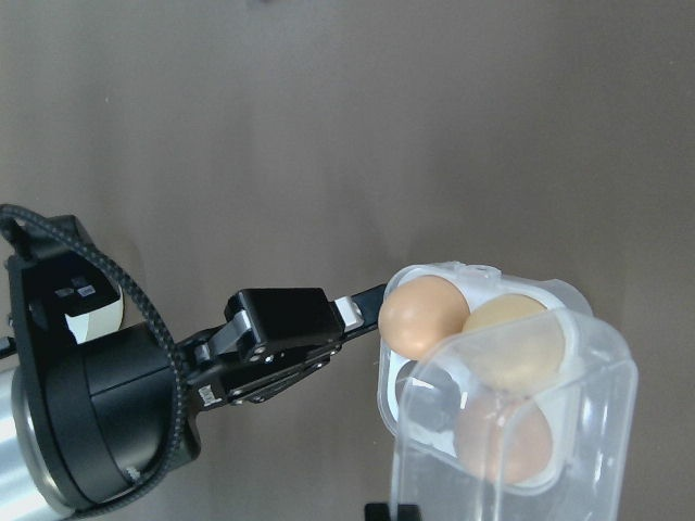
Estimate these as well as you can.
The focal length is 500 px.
Prompt: Work out whether point (x=572, y=137) or point (x=355, y=281) is the more distant one.
Response: I think point (x=355, y=281).

Prompt: Work out whether point (x=371, y=92) or point (x=489, y=435) is the more distant one.
Response: I think point (x=371, y=92).

Prompt: Work out whether point (x=457, y=264) or point (x=555, y=320) is the more distant one.
Response: I think point (x=457, y=264).

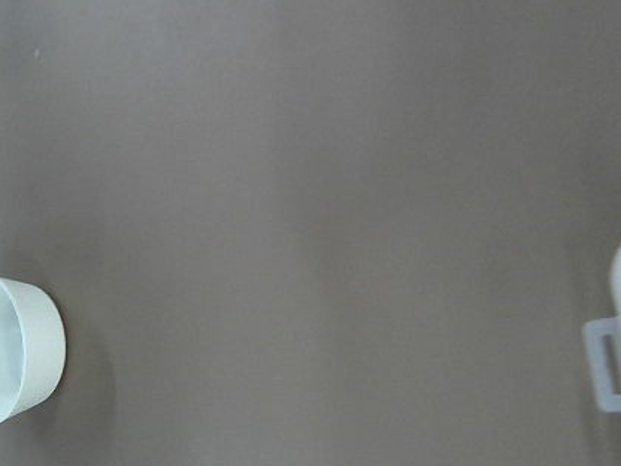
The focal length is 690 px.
Prompt: Work out whether point (x=132, y=323) or point (x=320, y=221) is the more distant one.
Response: I think point (x=132, y=323).

Prompt: Work out whether point (x=432, y=372) or point (x=281, y=187) is the more distant one.
Response: I think point (x=281, y=187).

Prompt: Work out whether point (x=554, y=111) or point (x=362, y=81) is the more distant one.
Response: I think point (x=362, y=81).

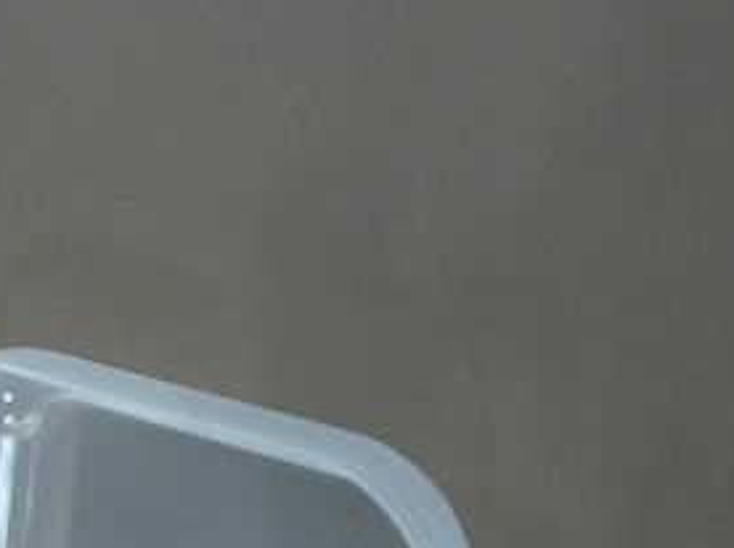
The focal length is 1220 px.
Prompt: Work out whether point (x=184, y=22) or point (x=706, y=19) is the more distant one.
Response: I think point (x=184, y=22).

